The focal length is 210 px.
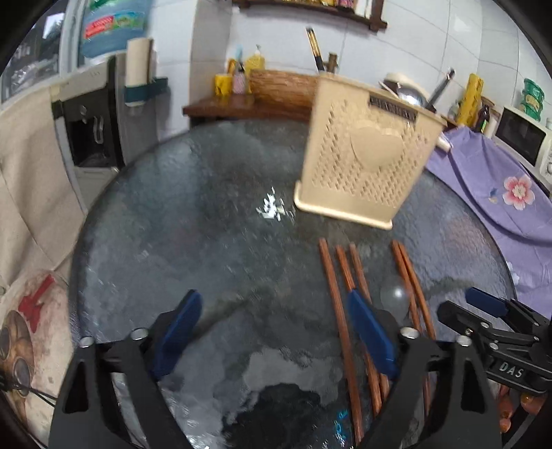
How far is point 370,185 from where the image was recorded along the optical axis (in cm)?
21.4

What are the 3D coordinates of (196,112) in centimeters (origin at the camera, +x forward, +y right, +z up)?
(63.9, -28.6, 43.5)

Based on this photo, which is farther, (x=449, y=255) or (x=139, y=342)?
(x=449, y=255)

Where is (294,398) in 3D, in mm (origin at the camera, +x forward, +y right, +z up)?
(110, 12, -111)

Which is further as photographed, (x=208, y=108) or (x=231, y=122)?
(x=208, y=108)

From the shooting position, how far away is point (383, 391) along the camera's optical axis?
0.354 feet

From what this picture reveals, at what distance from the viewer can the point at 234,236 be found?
21.0 cm

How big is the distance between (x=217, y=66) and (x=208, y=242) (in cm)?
101.6

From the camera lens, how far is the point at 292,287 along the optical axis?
176 millimetres

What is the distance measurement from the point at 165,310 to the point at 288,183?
0.748 ft

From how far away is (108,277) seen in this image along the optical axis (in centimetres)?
14.8

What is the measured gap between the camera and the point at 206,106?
63.6cm

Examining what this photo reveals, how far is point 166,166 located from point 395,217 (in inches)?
14.14

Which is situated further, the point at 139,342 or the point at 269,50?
the point at 269,50

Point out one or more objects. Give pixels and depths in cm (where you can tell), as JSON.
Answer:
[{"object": "beige perforated utensil holder", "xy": [366, 155], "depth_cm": 19.0}, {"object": "water dispenser", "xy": [93, 131]}, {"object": "purple flowered cloth", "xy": [500, 193]}, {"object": "microwave", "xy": [524, 138]}, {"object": "wooden shelf", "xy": [242, 100], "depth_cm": 73.9}, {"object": "round glass table", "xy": [207, 225]}]

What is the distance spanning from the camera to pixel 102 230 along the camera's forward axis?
185 mm

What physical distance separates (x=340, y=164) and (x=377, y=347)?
0.179 m

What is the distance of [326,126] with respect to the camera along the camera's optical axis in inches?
7.02
